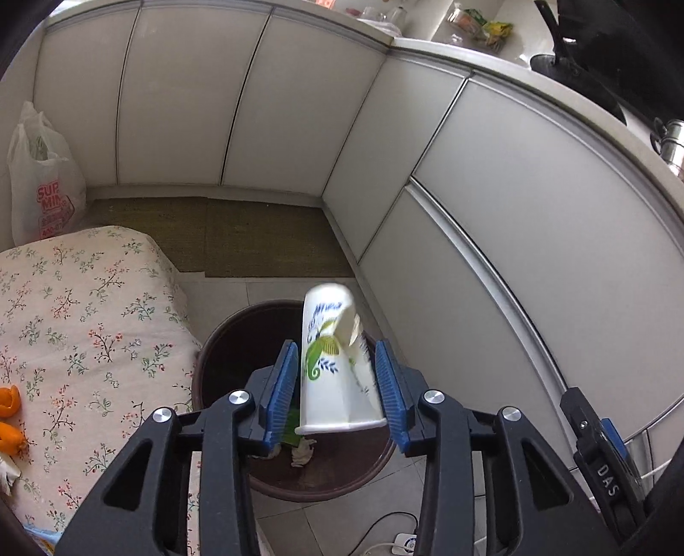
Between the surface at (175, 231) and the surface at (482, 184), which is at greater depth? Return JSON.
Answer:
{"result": "surface at (175, 231)"}
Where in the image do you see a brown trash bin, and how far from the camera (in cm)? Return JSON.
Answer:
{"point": [214, 364], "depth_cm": 27.9}
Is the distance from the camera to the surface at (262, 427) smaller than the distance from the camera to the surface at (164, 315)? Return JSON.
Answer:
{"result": true}
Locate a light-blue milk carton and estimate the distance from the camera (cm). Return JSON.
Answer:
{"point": null, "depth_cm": null}
